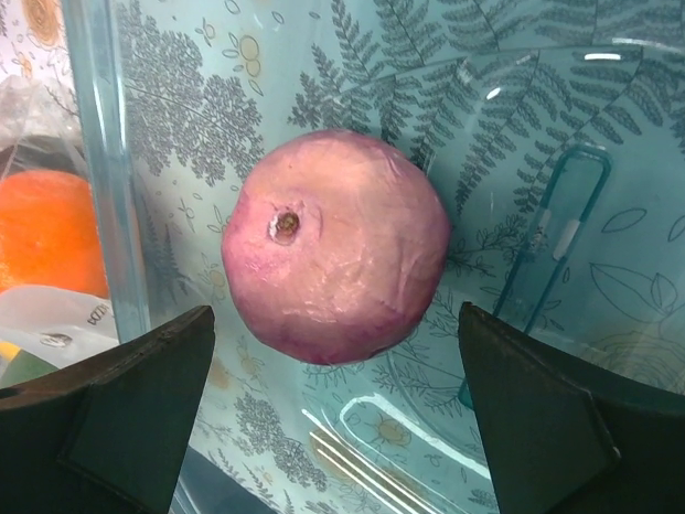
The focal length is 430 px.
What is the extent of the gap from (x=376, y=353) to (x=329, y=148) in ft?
0.208

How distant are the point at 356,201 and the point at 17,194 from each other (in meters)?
0.182

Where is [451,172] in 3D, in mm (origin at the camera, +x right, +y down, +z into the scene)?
(38, -30, 153)

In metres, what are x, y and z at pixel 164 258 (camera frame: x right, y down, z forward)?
(-0.118, 0.001, 0.287)

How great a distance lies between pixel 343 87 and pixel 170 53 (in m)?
0.104

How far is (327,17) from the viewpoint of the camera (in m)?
0.158

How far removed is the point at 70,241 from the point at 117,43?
0.367ft

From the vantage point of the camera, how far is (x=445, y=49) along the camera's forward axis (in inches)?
5.46

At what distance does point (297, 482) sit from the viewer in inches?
11.65

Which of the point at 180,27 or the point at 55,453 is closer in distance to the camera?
the point at 55,453

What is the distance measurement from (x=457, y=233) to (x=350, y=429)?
137 mm

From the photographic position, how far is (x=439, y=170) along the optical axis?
0.509ft

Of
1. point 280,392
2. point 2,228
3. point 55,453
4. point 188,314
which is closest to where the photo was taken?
point 55,453

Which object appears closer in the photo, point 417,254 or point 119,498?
point 119,498

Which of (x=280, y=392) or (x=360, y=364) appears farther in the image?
(x=280, y=392)

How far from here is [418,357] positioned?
193 mm

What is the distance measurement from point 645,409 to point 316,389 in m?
0.198

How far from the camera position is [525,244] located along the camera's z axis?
0.147 metres

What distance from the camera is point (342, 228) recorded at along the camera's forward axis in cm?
11.7

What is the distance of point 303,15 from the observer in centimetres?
16.3

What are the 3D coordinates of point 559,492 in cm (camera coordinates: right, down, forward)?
(4.1, 4.4, 8.0)

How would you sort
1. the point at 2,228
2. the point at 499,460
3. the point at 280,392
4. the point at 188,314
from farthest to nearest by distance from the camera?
1. the point at 280,392
2. the point at 2,228
3. the point at 188,314
4. the point at 499,460

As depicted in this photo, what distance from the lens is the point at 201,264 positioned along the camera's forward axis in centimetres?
26.4
